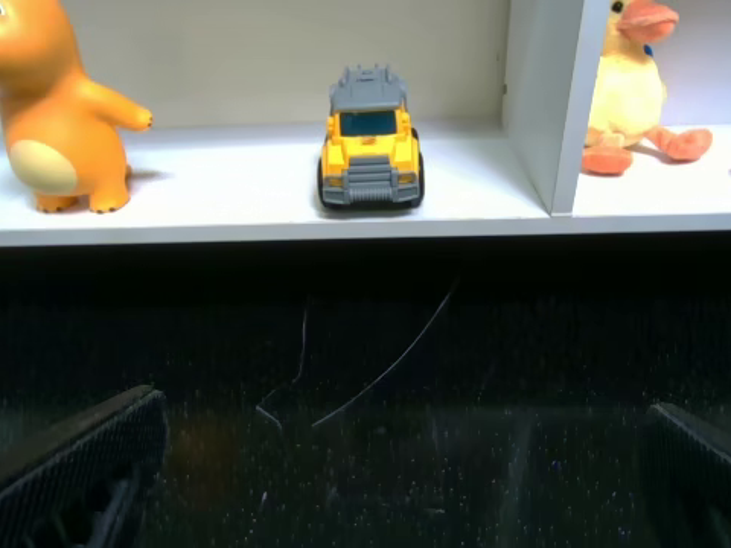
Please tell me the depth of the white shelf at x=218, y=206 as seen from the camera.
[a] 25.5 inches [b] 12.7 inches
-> b
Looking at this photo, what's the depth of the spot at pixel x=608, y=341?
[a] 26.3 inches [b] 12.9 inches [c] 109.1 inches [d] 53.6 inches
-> b
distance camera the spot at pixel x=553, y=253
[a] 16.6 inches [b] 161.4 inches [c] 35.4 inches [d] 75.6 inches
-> a
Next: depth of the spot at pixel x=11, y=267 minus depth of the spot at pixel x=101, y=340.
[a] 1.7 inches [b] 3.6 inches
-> b
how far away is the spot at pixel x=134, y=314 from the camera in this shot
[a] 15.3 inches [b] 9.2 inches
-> a
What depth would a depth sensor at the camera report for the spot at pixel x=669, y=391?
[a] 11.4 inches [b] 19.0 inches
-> a
